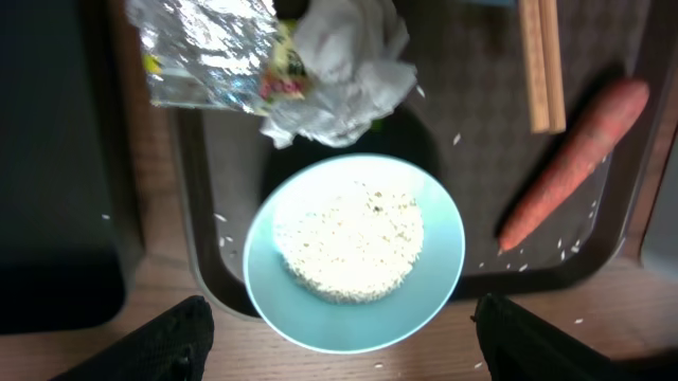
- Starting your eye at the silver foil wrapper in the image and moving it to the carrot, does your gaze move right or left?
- Right.
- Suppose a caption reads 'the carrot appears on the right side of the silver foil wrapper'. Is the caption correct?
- Yes.
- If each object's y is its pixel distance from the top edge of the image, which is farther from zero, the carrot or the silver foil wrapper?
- The carrot.
